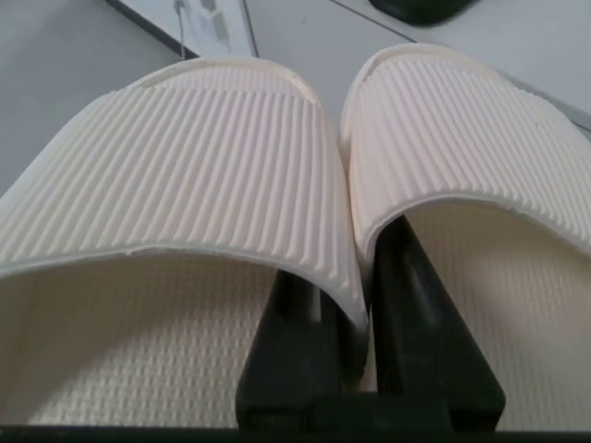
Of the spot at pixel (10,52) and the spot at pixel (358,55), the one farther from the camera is the spot at pixel (10,52).
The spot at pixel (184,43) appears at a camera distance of 1.46 meters.
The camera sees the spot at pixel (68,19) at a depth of 1.65 meters.
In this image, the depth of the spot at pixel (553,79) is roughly 0.29 meters.
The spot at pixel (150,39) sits 1.55 meters from the camera.
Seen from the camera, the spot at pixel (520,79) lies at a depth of 0.29 meters.
